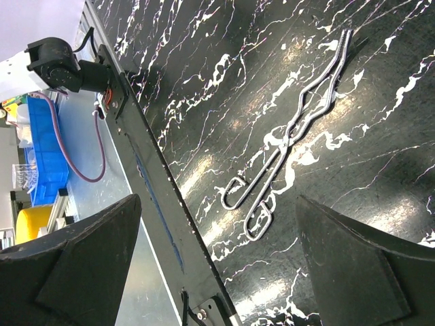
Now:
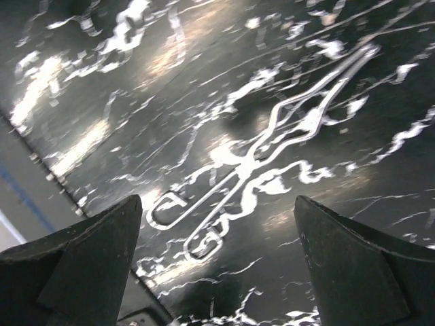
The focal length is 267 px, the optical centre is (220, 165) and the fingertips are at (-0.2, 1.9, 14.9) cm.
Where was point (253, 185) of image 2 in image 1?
[292, 159]
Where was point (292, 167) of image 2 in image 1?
[319, 138]
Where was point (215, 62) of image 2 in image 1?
[264, 76]
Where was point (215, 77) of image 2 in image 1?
[264, 85]
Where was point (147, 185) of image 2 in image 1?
[223, 173]
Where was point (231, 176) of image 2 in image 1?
[274, 155]
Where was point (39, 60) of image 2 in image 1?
[176, 103]
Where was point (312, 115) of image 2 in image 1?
[327, 93]
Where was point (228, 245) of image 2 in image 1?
[277, 221]
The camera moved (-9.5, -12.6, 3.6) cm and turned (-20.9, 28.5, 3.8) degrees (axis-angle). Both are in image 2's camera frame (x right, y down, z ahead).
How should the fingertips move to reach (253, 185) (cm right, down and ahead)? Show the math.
Same point in image 1: (292, 159)
Lens distortion: small
Without the rotation = (292, 159) rotated by (20.9, -28.5, -3.8) degrees = (151, 54)
Shift in y = 54 - 185 = -131 px
Pixels from centre = 54 - 165 = -111 px
Depth = (focal length × move down - pixels from centre × move ahead) / shift = (267 × (-12.6) - (-111) × 3.6) / (-131) = (-3364.2 - (-399.6)) / (-131) = -2964.6 / (-131) = 22.6 cm
Right of the camera = (x - centre x) × depth / focal length = (253 - 220) × 22.6 / 267 = 2.8 cm
Down from the camera = (y - centre y) × depth / focal length = (185 - 165) × 22.6 / 267 = 1.7 cm
From the fingertips = (right, down, depth) - fingertips = (2.8, 1.7, 22.6) - (-0.2, 1.9, 14.9) = (3.0, -0.2, 7.7) cm
If I closed now, would that point be between the fingertips? no
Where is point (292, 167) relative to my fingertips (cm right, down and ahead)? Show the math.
Same point in image 1: (319, 138)
Lens distortion: small
Without the rotation = (319, 138) rotated by (20.9, -28.5, -3.8) degrees = (178, 31)
Shift in y = 31 - 167 = -136 px
Pixels from centre = 31 - 165 = -134 px
Depth = (focal length × move down - pixels from centre × move ahead) / shift = (267 × (-12.6) - (-134) × 3.6) / (-136) = (-3364.2 - (-482.4)) / (-136) = -2881.8 / (-136) = 21.2 cm
Right of the camera = (x - centre x) × depth / focal length = (292 - 220) × 21.2 / 267 = 5.7 cm
Down from the camera = (y - centre y) × depth / focal length = (167 - 165) × 21.2 / 267 = 0.2 cm
From the fingertips = (right, down, depth) - fingertips = (5.7, 0.2, 21.2) - (-0.2, 1.9, 14.9) = (5.9, -1.7, 6.3) cm
If I closed now, would that point be between the fingertips? no
